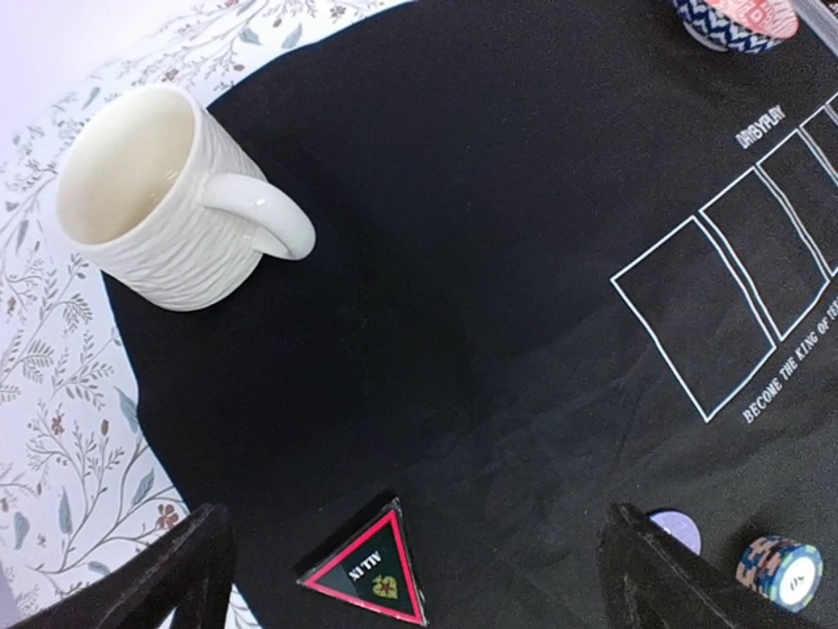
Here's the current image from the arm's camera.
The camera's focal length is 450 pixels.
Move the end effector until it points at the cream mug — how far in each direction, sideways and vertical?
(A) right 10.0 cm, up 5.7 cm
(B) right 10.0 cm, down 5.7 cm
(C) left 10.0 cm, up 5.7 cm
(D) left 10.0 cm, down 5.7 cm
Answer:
(C) left 10.0 cm, up 5.7 cm
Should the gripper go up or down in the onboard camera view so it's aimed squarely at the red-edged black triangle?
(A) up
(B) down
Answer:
(B) down
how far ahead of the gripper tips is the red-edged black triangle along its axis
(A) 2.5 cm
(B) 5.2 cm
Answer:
(B) 5.2 cm
